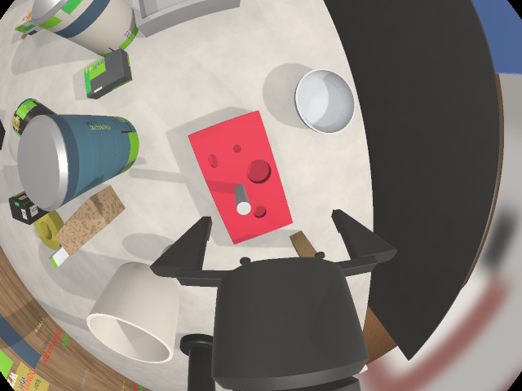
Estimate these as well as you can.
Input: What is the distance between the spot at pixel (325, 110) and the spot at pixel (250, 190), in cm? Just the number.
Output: 12.7
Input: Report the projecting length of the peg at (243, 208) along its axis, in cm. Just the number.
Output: 5.2
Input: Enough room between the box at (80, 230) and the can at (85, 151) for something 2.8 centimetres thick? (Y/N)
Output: N.
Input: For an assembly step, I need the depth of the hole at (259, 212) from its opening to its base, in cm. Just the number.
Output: 0.6
